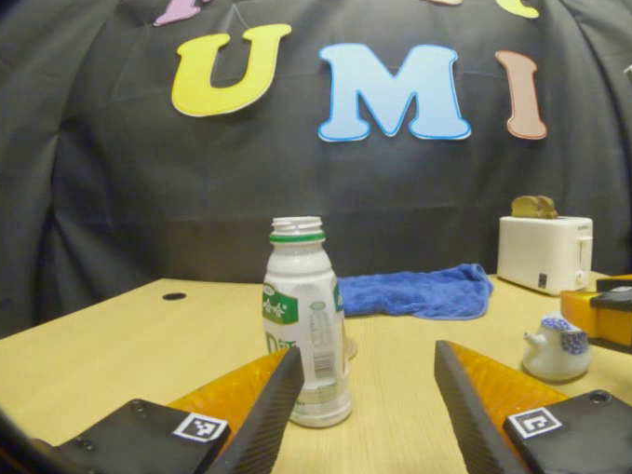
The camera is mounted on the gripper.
### Is the surface at [242, 196] nearer the camera than the surface at [476, 331] is?
A) No
B) Yes
A)

### Estimate the camera's range to the surface at [316, 352].
A) 101mm
B) 206mm
C) 295mm
D) 144mm
B)

### Tell me which of the surface at [144, 324] and the surface at [571, 379] sits nearer to the lens.
A) the surface at [144, 324]
B) the surface at [571, 379]
B)

### What's the camera depth reading for the surface at [549, 264]?
A) 668mm
B) 443mm
B)

### Let me know the depth of the surface at [545, 204].
A) 804mm
B) 1325mm
C) 487mm
D) 296mm
C)

